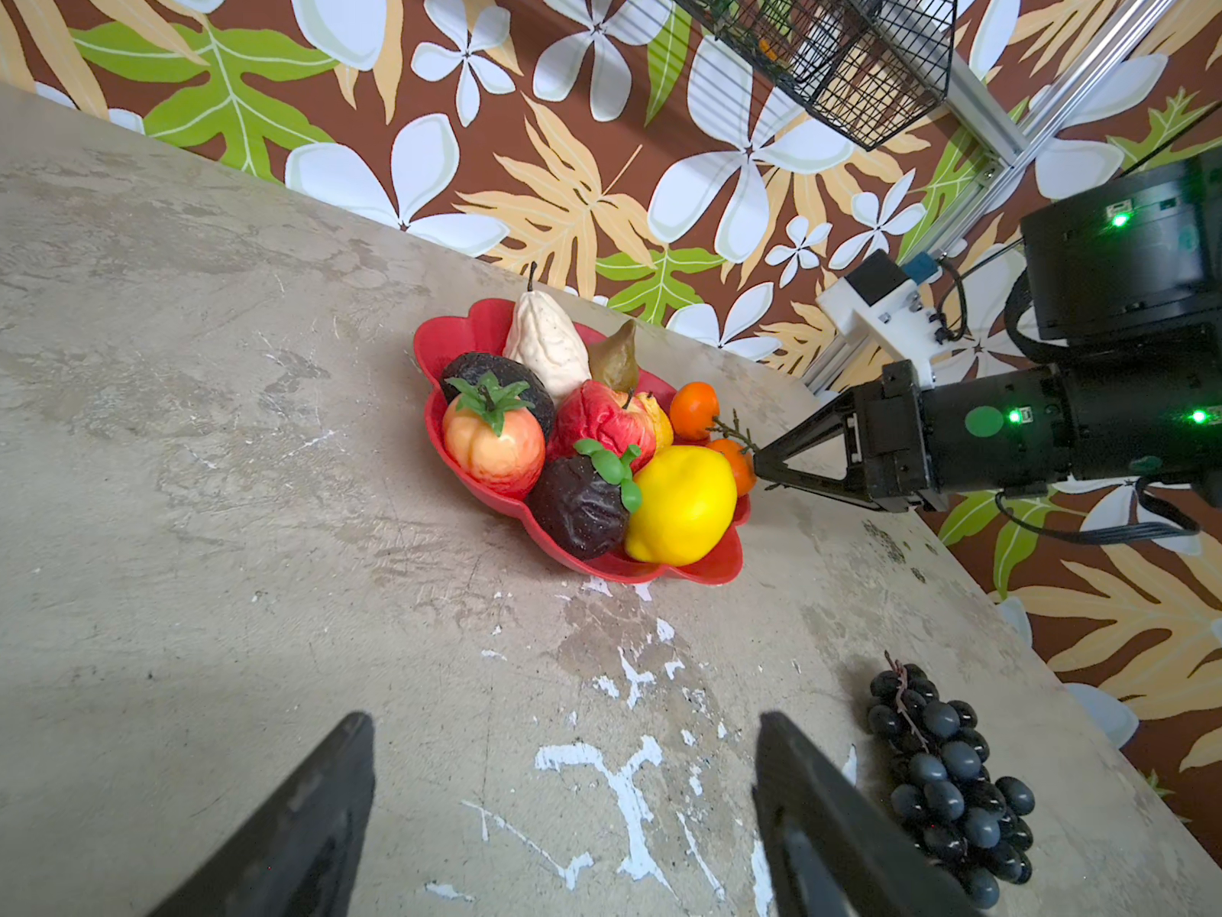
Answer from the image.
Image-space vertical direction needed to move the red scalloped fruit bowl at [449, 335] onto the lemon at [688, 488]: up or down?
down
Which direction, right or left, would a robot push the lemon to get it to the red scalloped fruit bowl at [449, 335]?
left
At a 4 centimetres opening, is the lemon narrow enough for the gripper fingers? True or false?
False.
